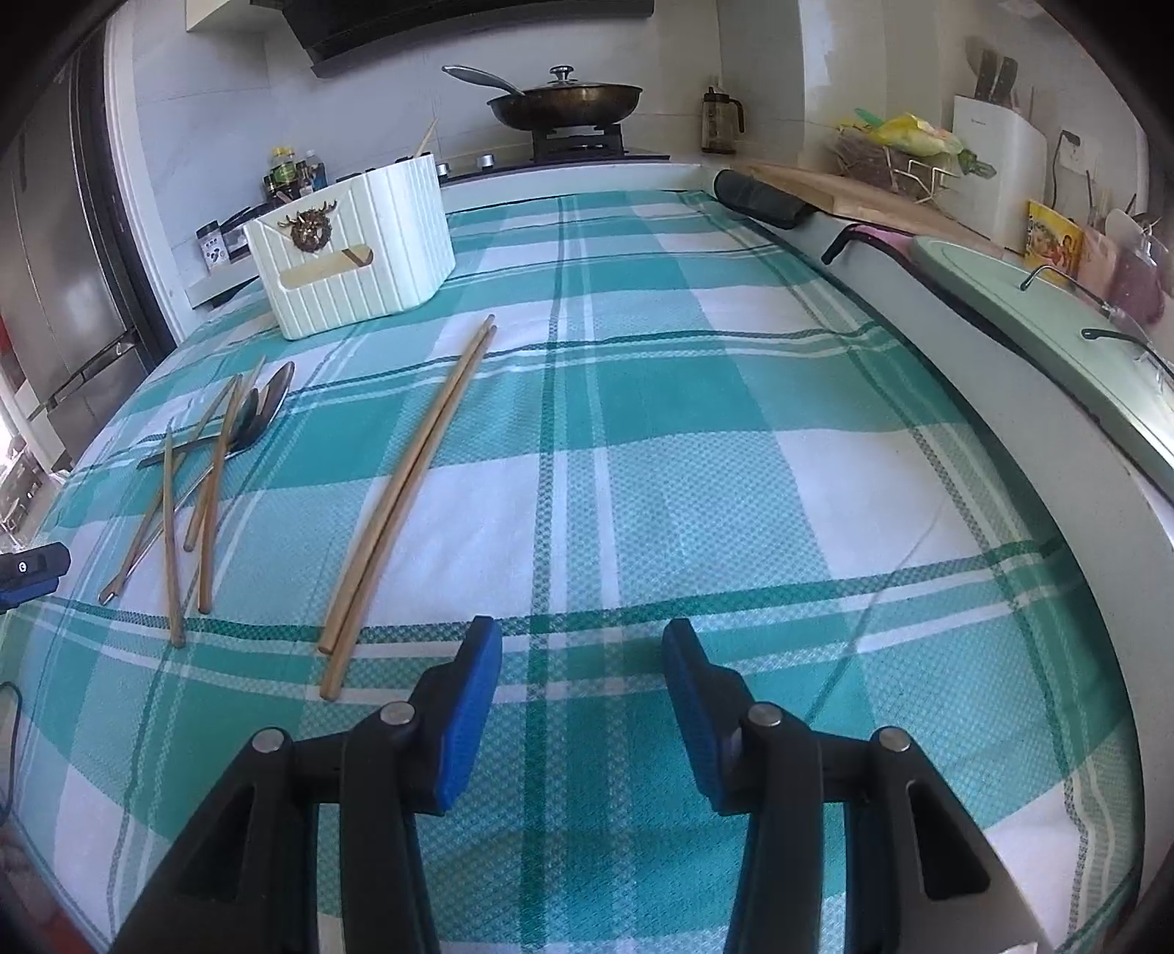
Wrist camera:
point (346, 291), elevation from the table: 3.1 cm
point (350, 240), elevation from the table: 7.3 cm
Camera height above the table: 12.3 cm
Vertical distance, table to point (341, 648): 0.0 cm
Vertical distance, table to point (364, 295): 2.3 cm
